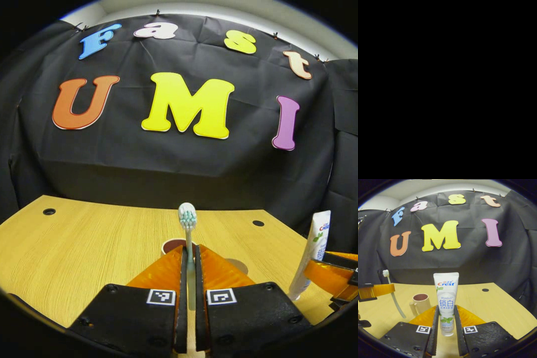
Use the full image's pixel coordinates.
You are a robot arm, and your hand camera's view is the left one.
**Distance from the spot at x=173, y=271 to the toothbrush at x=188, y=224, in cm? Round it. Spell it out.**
Four centimetres.

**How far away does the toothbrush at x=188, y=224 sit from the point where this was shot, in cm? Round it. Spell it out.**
Twelve centimetres.

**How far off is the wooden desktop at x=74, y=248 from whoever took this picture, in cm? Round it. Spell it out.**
Thirty centimetres.

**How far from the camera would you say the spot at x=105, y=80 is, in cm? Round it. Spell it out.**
Forty-eight centimetres.

